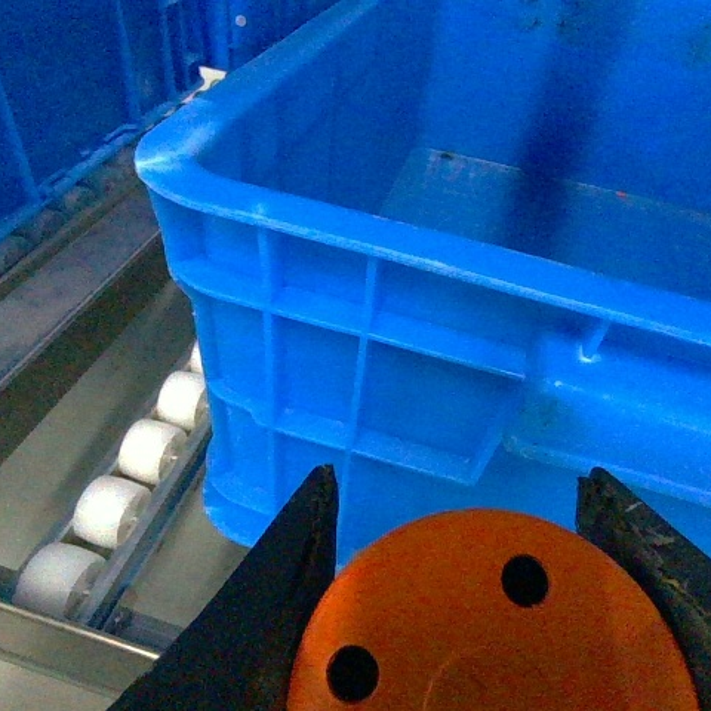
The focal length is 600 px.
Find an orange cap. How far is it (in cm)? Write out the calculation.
Position in the image: (492, 630)
Opposite edges: (314, 610), (658, 610)
Apparent size = 658 - 314 = 344 px
Physical size ≈ 4.1 cm
Depth = focal length × physical size / apparent size = 600 × 4.1 / 344 = 7.2 cm
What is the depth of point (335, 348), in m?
0.154
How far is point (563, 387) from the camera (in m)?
0.129
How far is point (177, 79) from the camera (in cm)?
56.0
